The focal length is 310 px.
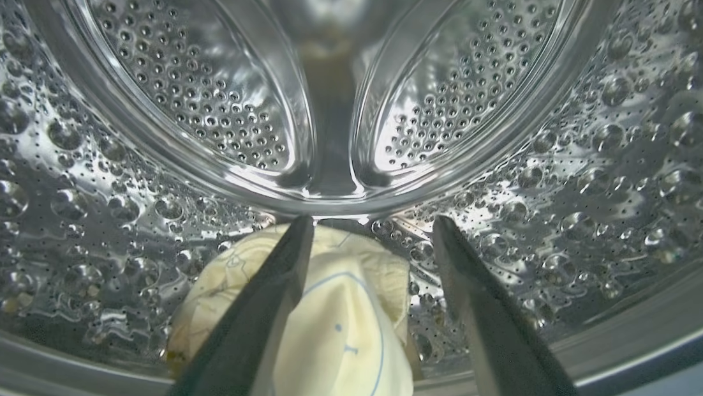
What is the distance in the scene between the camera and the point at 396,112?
1.181ft

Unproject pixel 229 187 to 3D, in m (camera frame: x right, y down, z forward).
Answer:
(-0.148, -0.013, 0.392)

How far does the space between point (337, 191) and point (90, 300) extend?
26.4 centimetres

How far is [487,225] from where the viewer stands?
0.330m

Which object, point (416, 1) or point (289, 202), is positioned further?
point (289, 202)

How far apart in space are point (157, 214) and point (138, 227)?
0.023m

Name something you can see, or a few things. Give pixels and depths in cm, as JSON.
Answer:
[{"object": "drum", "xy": [92, 198], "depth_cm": 26.8}]

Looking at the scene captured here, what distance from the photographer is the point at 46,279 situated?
21.9 centimetres

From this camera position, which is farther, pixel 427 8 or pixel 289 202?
pixel 289 202

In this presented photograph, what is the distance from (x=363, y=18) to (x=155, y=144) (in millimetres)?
264

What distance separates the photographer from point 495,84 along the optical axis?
1.139 feet

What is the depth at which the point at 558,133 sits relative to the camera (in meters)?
0.305

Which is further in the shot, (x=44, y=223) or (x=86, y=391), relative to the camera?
(x=44, y=223)

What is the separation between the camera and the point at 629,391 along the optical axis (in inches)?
4.88

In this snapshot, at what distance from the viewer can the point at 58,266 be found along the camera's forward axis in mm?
228

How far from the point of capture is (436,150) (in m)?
0.398

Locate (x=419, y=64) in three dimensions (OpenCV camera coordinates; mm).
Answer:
(74, -145, 323)

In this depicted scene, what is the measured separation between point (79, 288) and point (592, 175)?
42.3cm
